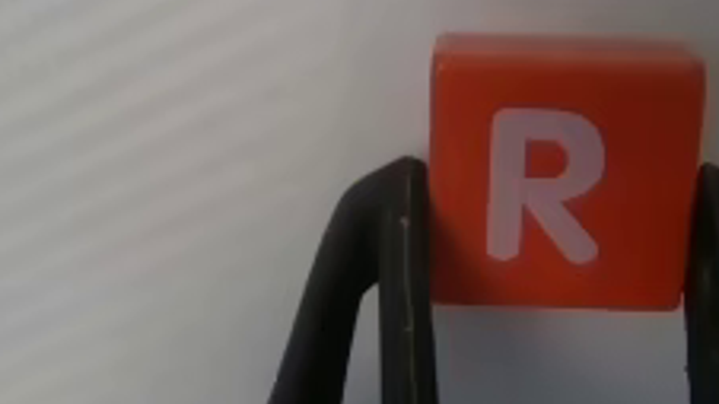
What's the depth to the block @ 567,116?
About 11.0 cm.
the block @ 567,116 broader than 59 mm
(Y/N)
N.
